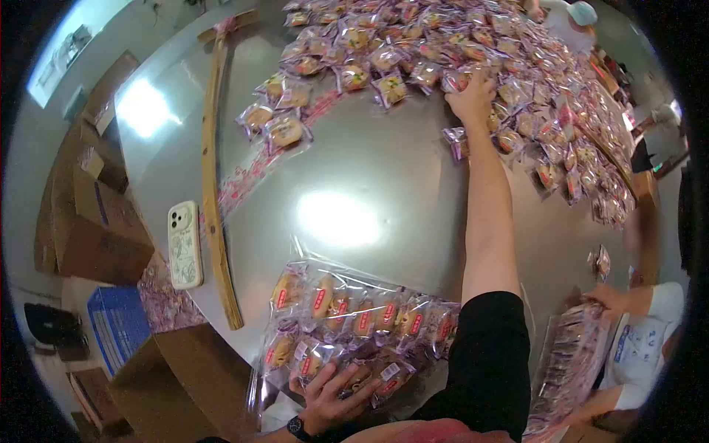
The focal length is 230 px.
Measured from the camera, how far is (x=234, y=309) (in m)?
0.321

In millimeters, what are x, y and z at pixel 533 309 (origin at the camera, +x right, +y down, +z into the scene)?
(371, 184, 320)

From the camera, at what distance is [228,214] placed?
37.2 centimetres

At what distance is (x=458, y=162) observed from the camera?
385 mm

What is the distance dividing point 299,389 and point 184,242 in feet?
1.076

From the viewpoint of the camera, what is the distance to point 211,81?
40.5 cm

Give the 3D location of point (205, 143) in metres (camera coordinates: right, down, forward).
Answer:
(-0.289, -0.152, 0.371)

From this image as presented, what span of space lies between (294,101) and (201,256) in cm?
35.2

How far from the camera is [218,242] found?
33.8 cm

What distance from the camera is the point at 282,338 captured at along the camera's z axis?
266 mm

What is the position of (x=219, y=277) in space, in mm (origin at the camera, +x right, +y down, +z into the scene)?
(-214, 96, 322)

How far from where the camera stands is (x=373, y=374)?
0.903 ft

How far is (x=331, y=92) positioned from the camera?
0.444 m

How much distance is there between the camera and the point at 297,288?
0.952 feet
